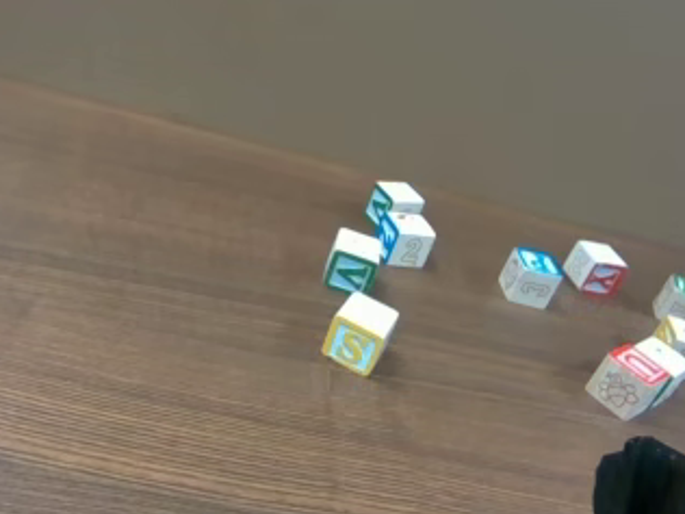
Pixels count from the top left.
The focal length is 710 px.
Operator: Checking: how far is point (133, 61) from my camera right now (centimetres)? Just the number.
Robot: 57.7
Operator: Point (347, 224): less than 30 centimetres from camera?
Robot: No
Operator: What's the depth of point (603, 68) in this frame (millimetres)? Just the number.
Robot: 612
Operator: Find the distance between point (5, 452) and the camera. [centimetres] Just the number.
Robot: 28.3
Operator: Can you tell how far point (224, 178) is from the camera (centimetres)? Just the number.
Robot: 54.3
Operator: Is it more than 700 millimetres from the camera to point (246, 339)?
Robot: No
